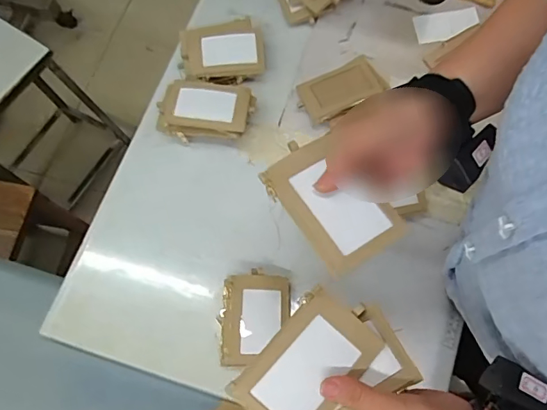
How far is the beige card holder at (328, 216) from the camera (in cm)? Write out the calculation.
Endpoints: (291, 148), (373, 255)
Actual size ≈ 10.9 cm
Size in pixels = √((373 - 291)² + (255 - 148)²) = 135 px
Focal length ≈ 450 px
Distance from the camera = focal length × actual size / size in pixels = 450 × 10.9 / 135 = 36.3 cm
